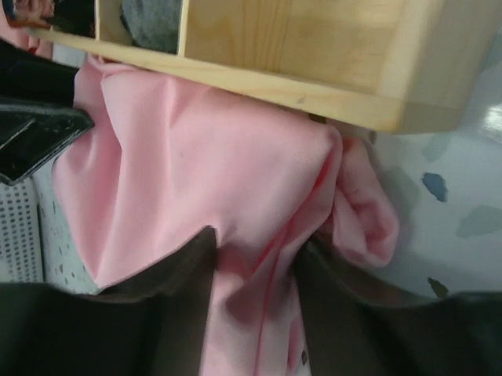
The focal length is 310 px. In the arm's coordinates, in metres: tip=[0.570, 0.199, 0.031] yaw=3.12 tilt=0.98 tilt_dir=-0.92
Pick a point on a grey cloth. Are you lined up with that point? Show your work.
Grey cloth: pixel (150, 19)
Spot straight below the gripper: (274, 223)
Error right in the picture ≈ -0.033 m
Error up in the picture ≈ 0.094 m
Picture right, in the arm's axes = (cos(yaw), sin(yaw)) = (cos(3.12), sin(3.12)) = (-1.000, 0.022)
Picture up, in the arm's axes = (-sin(yaw), cos(yaw)) = (-0.022, -1.000)
Move = error right · picture right + error up · picture up = -0.033 · (-1.000, 0.022) + 0.094 · (-0.022, -1.000) = (0.031, -0.095) m
Goal = tip + move = (0.570, 0.199) + (0.031, -0.095) = (0.601, 0.104) m
Length of the move = √(0.031² + (-0.095)²) = 0.100 m
Lined up (within 0.02 m)? 0.100 ≥ 0.02, so no
